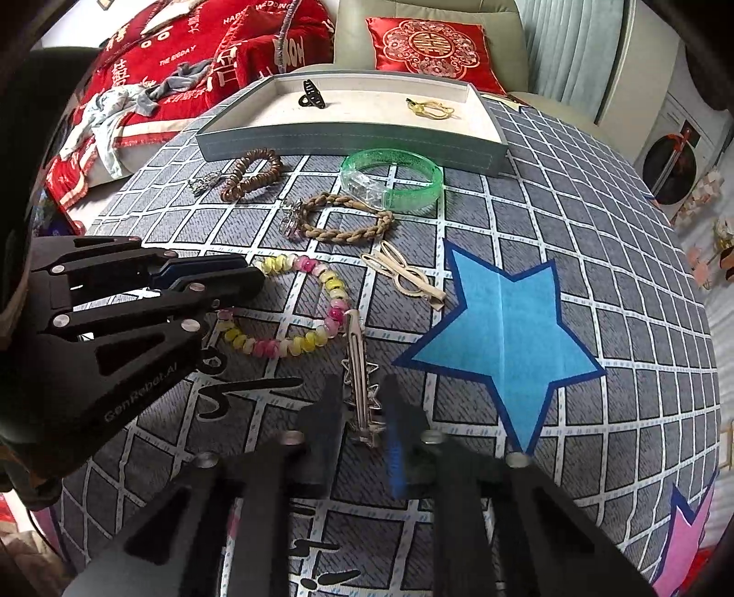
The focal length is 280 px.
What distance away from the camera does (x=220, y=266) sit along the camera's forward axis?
5.40 inches

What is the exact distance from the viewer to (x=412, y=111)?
26.6 cm

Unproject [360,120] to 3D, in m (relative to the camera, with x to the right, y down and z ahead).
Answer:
(0.001, -0.205, 0.250)

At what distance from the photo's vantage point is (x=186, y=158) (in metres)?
0.249

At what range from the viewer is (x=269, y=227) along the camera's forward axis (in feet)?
0.588

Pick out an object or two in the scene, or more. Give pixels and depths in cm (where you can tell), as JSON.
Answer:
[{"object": "big blue felt star", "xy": [500, 322], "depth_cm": 14.3}, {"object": "desk", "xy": [597, 230]}, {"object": "yellow hair tie", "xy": [431, 109]}]

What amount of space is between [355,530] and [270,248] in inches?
6.44

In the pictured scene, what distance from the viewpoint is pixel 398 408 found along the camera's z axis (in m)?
0.095

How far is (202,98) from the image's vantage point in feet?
2.244

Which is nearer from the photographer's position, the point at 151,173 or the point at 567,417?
the point at 567,417

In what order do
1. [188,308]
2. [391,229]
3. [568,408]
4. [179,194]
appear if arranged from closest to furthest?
[188,308]
[568,408]
[391,229]
[179,194]

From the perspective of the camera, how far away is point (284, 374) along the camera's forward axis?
13.2 centimetres

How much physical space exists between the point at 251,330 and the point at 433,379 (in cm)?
9.7

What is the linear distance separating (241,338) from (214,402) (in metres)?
0.037

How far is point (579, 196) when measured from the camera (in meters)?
0.206

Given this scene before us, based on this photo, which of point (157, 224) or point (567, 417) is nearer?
point (567, 417)

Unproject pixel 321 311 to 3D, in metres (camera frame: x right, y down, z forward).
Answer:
(-0.020, -0.001, 0.148)

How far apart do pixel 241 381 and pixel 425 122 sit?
302 mm
